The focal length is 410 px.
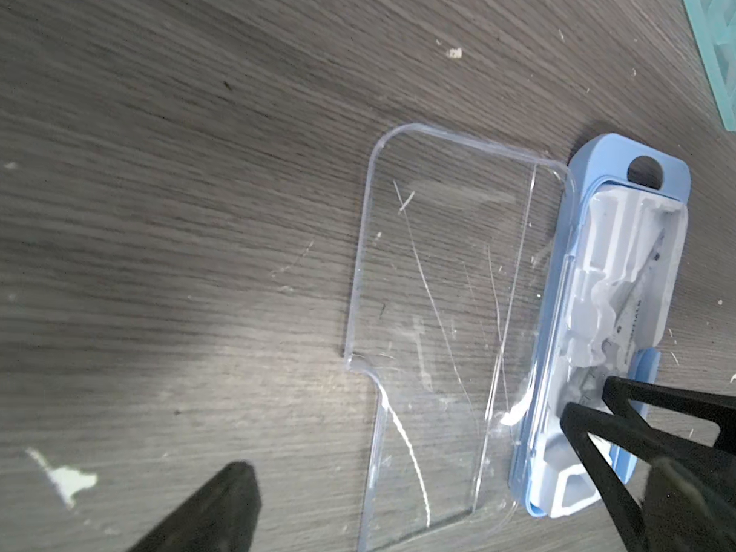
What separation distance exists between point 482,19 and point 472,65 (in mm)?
17

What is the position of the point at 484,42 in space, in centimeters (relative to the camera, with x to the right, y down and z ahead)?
(4.7, -8.8, 15.4)

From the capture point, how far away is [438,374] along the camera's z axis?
0.596ft

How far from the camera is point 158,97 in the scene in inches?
4.66

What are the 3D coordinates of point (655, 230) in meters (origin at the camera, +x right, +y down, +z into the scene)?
(0.162, -0.024, 0.204)

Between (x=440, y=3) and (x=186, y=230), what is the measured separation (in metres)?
0.114

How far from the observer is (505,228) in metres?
0.180

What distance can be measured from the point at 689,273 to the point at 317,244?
11.09 inches

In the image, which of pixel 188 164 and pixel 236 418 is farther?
pixel 236 418

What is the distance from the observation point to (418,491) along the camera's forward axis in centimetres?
19.1

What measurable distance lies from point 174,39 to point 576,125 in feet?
0.555

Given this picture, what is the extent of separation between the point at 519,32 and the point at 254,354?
0.517 feet

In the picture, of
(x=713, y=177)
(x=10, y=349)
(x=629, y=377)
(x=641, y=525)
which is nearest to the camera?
(x=10, y=349)

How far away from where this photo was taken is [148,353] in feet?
0.432

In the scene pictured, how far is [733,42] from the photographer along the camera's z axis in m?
0.228

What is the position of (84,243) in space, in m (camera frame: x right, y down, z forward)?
(-0.072, -0.009, 0.120)

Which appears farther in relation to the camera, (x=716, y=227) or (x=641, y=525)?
(x=716, y=227)

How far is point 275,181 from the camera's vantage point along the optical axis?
0.443 feet

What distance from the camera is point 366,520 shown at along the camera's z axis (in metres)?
0.182

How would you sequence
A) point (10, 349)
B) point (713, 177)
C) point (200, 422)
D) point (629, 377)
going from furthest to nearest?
point (713, 177), point (629, 377), point (200, 422), point (10, 349)

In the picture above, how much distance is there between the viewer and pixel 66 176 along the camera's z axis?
0.115 m

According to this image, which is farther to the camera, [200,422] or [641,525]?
[641,525]

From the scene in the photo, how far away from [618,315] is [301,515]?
179 millimetres
